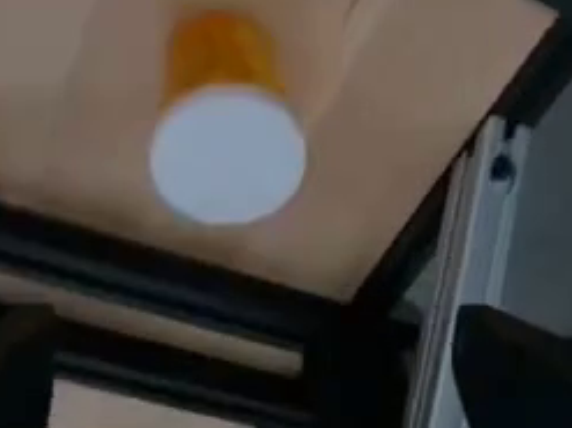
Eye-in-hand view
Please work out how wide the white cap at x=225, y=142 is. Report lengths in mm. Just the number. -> 44
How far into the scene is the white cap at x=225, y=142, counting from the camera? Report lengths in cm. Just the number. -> 21
